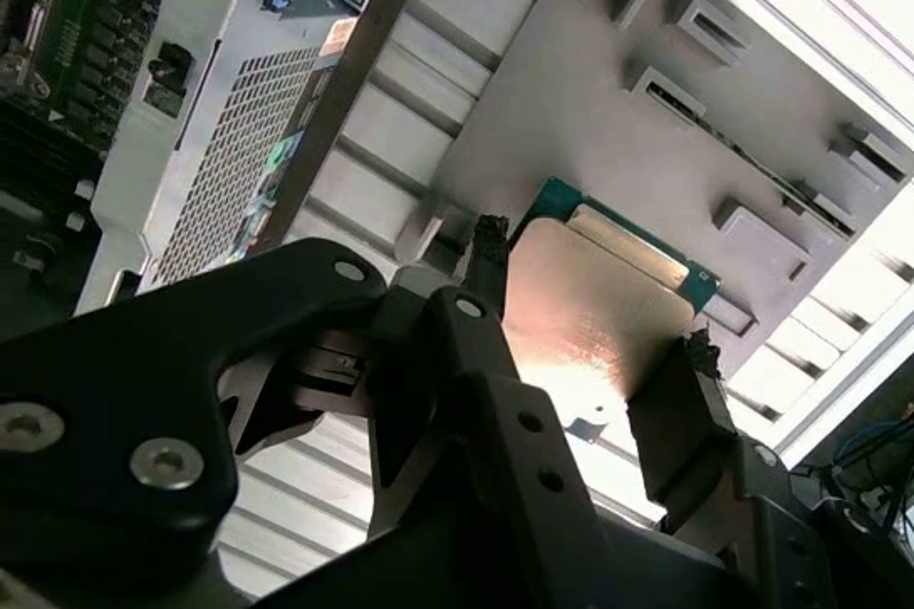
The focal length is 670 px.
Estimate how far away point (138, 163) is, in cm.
19.8
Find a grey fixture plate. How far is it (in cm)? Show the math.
Location: (567, 109)
Opposite edges: (491, 81), (822, 275)
Size in pixels = √((822 - 491)² + (275 - 81)²) = 384 px
True size ≈ 21.6 cm
Depth = focal length · true size / size in pixels = 670 · 21.6 / 384 = 37.7 cm
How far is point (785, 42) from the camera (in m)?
0.333
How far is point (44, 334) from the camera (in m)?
0.070
